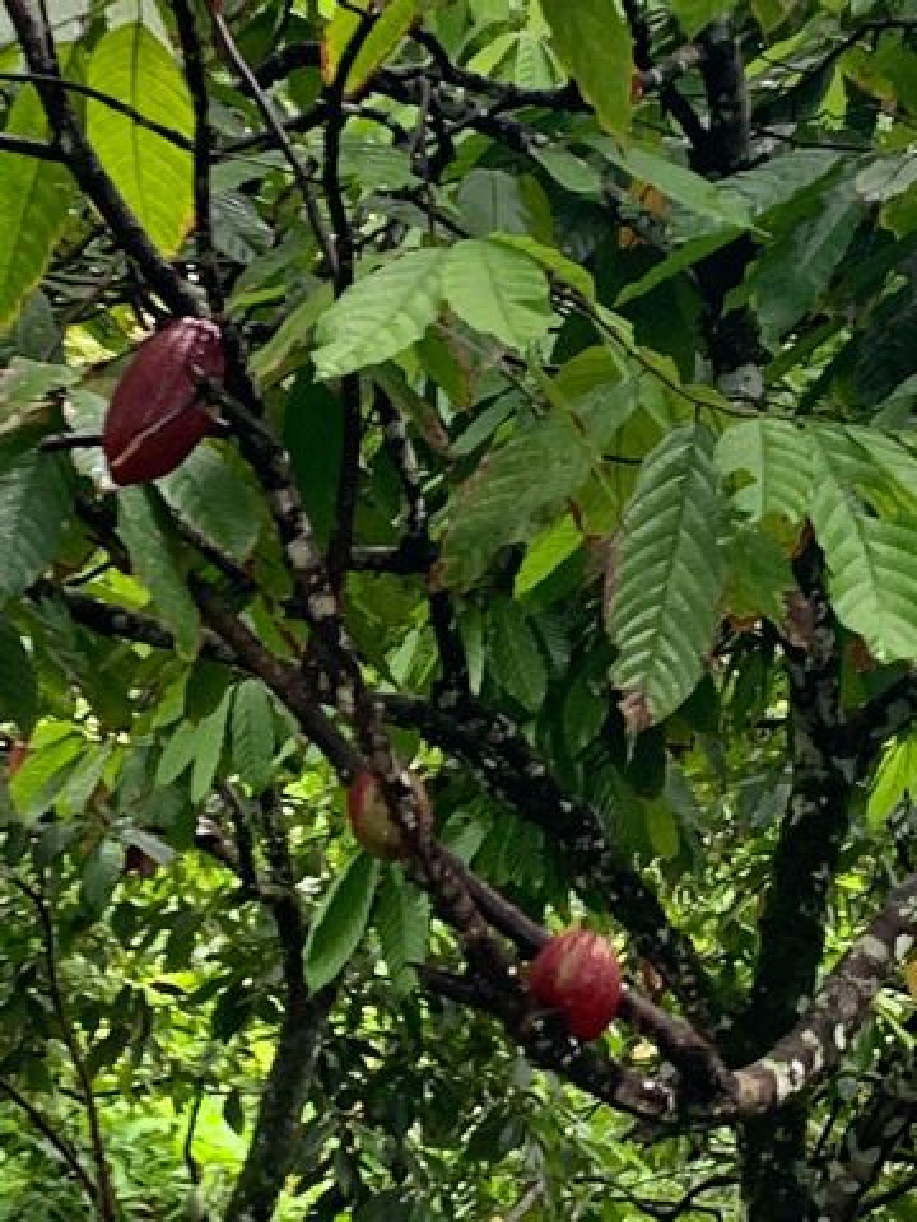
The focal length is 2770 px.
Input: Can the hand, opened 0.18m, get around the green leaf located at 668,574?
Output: yep
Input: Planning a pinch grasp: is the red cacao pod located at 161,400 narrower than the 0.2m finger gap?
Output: yep
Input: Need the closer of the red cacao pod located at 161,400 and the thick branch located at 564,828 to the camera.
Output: red cacao pod
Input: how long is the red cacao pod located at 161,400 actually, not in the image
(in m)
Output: 0.15
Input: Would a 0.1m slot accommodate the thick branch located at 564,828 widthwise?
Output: yep
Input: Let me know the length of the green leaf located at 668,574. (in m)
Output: 0.26
